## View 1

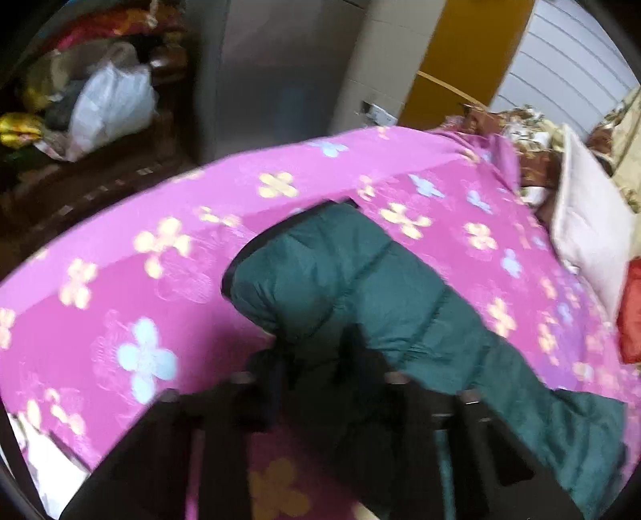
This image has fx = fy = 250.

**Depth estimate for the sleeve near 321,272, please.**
0.120 metres

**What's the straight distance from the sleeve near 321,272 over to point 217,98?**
0.767 metres

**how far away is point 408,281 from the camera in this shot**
0.126 metres

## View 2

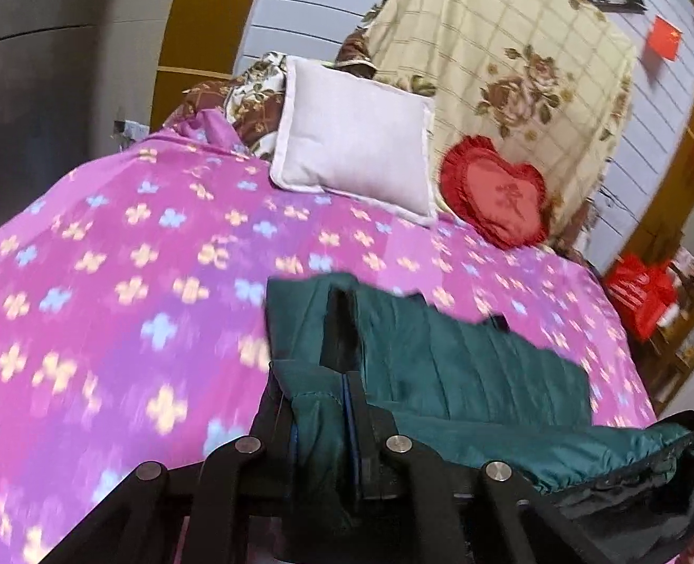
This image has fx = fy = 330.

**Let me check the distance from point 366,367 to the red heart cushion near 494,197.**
0.857 metres

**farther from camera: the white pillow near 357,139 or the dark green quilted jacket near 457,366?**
The white pillow

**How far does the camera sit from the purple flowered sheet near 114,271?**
0.319 metres

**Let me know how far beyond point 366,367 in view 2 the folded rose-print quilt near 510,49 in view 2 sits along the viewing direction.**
0.434 metres

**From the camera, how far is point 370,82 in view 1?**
0.942 metres

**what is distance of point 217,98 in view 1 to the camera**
0.578 metres

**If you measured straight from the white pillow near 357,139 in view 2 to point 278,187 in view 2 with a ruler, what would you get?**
0.211 metres

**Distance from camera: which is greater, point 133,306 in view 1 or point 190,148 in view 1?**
Point 190,148 in view 1

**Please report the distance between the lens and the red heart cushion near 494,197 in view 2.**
0.917 metres

